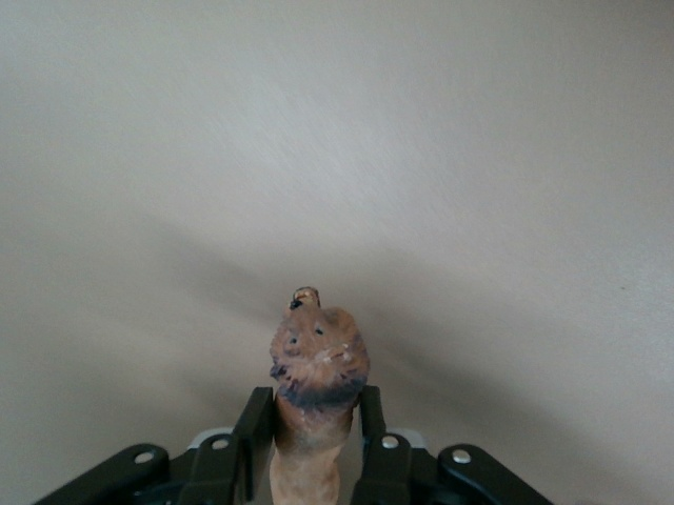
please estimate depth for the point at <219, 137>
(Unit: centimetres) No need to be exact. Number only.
22

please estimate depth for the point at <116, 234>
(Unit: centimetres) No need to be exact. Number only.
23

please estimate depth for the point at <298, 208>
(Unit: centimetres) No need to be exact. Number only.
23

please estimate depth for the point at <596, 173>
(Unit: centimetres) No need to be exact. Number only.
22

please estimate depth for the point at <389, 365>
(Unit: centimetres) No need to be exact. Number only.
23

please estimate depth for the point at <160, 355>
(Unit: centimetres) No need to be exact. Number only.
24

